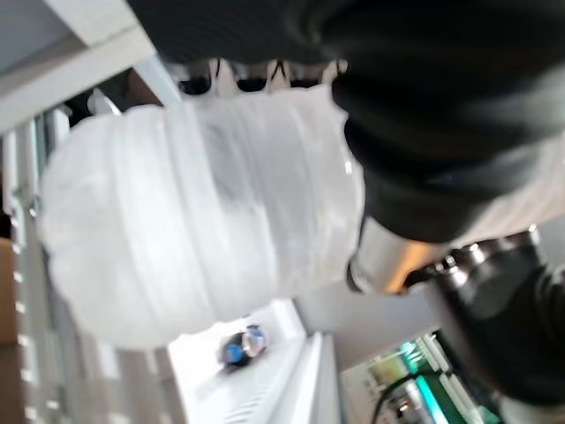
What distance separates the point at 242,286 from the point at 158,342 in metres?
0.04

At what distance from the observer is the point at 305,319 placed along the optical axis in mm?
583

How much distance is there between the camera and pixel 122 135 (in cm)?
9.7

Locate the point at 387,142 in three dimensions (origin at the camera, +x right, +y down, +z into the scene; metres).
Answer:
(0.023, -0.020, 0.064)

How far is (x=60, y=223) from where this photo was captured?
0.09m

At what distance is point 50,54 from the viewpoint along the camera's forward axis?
0.16 meters

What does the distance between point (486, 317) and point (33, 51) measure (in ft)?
0.98

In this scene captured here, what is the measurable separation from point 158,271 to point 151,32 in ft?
0.23

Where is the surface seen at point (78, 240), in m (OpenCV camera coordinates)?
(-0.070, 0.004, 0.093)

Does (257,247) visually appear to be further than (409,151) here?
Yes

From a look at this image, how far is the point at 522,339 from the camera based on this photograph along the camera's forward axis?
5.64 inches

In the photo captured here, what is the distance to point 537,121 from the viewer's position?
5.0 cm

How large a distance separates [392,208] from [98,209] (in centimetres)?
9.3

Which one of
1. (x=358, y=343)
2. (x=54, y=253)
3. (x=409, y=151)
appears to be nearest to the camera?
(x=409, y=151)

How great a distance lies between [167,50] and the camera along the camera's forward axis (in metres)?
0.07

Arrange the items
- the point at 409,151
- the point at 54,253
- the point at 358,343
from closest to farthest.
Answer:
the point at 409,151 < the point at 54,253 < the point at 358,343

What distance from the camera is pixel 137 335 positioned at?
10.4cm

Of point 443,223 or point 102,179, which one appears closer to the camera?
point 443,223

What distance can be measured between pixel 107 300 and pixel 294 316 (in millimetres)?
513

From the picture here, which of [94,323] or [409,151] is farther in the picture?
[94,323]

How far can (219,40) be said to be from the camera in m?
0.07

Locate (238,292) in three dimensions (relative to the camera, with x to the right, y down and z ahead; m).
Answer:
(-0.018, 0.024, 0.104)

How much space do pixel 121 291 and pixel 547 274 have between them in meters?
0.20
